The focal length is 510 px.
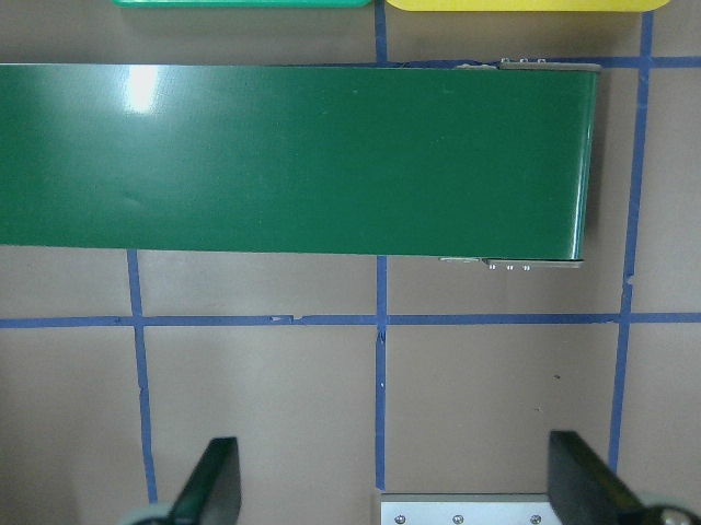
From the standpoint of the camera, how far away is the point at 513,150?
1.347 feet

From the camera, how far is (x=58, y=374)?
1.746 ft

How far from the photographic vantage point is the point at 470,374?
0.52 metres

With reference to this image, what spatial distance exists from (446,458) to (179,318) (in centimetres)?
31.3

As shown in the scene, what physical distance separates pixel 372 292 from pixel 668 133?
0.31 metres

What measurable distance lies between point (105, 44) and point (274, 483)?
18.53 inches

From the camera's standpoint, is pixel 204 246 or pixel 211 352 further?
pixel 211 352

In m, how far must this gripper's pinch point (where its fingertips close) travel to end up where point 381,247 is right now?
0.27

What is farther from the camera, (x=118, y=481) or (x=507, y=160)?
(x=118, y=481)

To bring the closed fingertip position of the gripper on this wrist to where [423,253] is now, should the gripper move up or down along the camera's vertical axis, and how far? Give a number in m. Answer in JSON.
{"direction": "up", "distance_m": 0.065}

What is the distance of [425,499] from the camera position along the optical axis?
0.54 m

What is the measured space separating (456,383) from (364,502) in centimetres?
16.7

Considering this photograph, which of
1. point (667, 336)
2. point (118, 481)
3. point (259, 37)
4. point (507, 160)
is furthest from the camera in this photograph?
point (118, 481)

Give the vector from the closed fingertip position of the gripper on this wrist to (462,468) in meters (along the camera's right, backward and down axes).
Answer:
(0.104, -0.377, 0.160)

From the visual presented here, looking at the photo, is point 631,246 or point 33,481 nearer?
point 631,246

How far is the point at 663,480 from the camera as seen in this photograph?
20.97 inches

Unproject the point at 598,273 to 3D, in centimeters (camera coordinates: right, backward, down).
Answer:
(23.9, -49.5, 1.1)

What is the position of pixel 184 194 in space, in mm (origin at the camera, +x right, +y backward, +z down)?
(-140, -424, -57)

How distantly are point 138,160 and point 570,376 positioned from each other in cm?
45.4

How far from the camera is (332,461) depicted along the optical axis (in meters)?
0.54

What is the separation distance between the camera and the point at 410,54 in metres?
0.46

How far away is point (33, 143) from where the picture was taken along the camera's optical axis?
0.42 metres

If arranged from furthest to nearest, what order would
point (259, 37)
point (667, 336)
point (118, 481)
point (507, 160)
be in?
point (118, 481), point (667, 336), point (259, 37), point (507, 160)

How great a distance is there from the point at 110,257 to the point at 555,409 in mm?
476

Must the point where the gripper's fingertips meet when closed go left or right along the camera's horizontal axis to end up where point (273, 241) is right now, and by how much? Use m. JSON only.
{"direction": "left", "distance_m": 0.078}

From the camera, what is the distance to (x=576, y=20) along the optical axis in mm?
454

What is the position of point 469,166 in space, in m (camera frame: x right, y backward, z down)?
(0.095, -0.414, -0.078)
